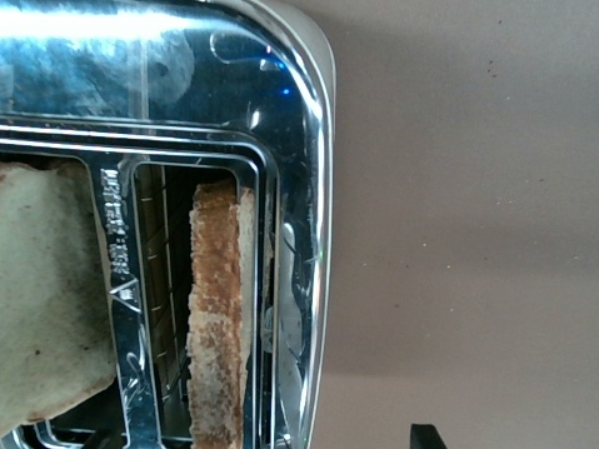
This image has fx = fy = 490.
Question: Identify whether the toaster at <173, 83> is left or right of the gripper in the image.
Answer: Should be left.

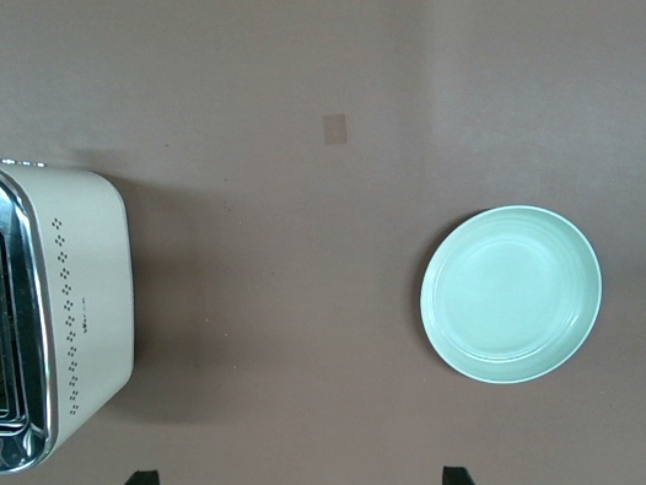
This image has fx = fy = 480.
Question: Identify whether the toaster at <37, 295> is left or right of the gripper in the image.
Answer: Should be left.

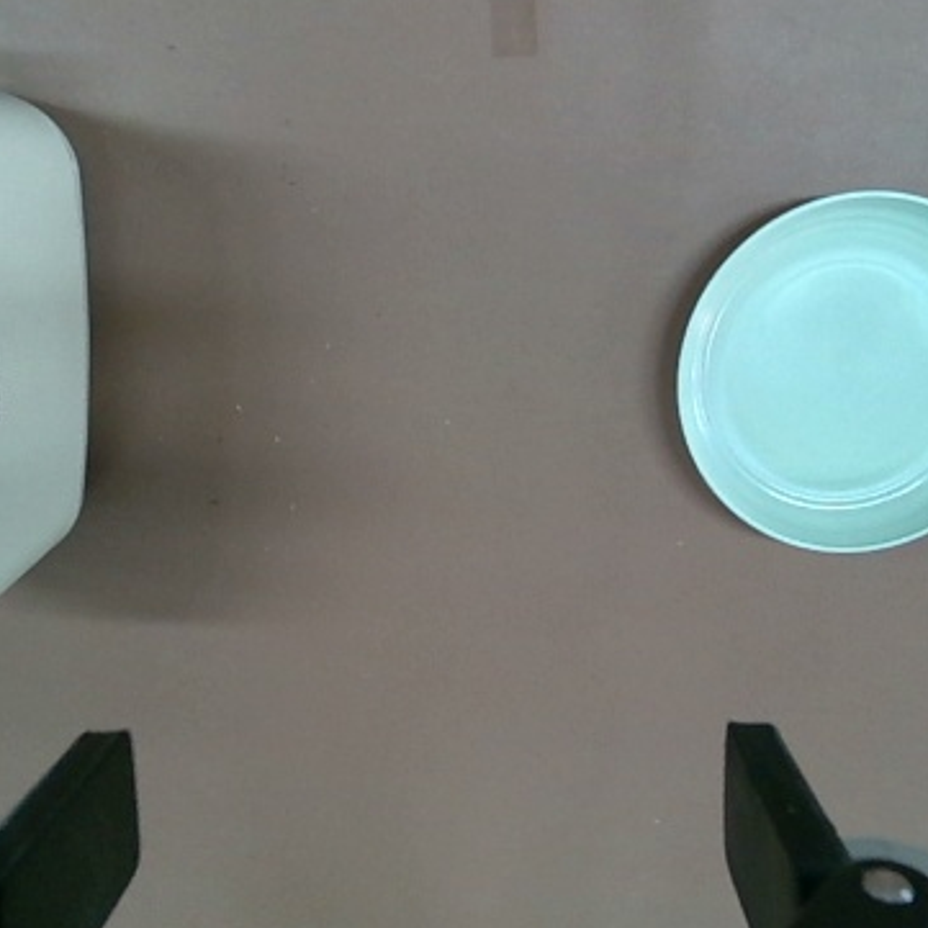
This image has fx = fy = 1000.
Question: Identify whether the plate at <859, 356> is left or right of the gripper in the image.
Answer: Should be right.

